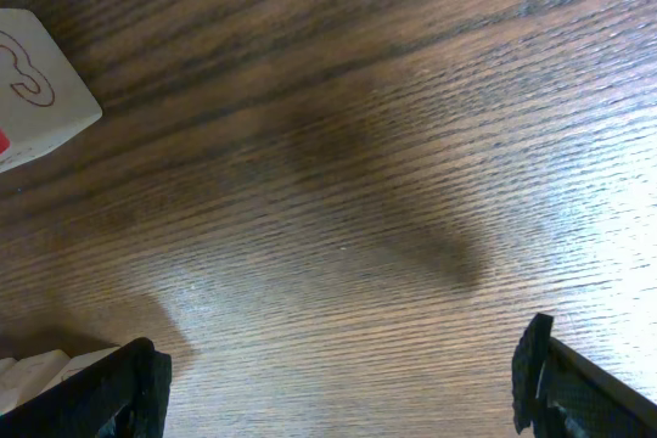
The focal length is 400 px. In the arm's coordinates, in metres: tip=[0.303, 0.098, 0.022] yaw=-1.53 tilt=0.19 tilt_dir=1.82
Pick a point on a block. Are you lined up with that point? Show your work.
Block: at (16, 104)
Going straight down, the gripper lands at: (339, 283)
Offset right in the picture ≈ -0.073 m
Offset up in the picture ≈ 0.057 m
Picture right, in the arm's axes = (cos(yaw), sin(yaw)) = (cos(-1.53), sin(-1.53)) = (0.041, -0.999)
Picture up, in the arm's axes = (-sin(yaw), cos(yaw)) = (0.999, 0.041)
Move = offset right × picture right + offset up × picture up = -0.073 × (0.041, -0.999) + 0.057 × (0.999, 0.041) = (0.054, 0.075) m
Goal = tip + move = (0.303, 0.098) + (0.054, 0.075) = (0.357, 0.173) m
Length of the move = √(0.054² + 0.075²) = 0.092 m
Lined up (within 0.02 m)? 0.092 ≥ 0.02, so no
